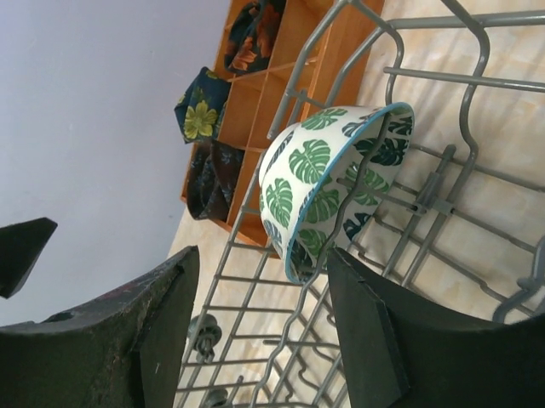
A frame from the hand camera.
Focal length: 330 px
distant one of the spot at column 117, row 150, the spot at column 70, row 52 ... The spot at column 117, row 150.
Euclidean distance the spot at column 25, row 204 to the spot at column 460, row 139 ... 63 cm.
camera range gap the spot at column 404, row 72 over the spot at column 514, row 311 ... 4 cm.
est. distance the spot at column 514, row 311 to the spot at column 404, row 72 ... 15 cm.
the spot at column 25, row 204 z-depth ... 55 cm.
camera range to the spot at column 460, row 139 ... 21 cm.
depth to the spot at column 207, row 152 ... 38 cm.
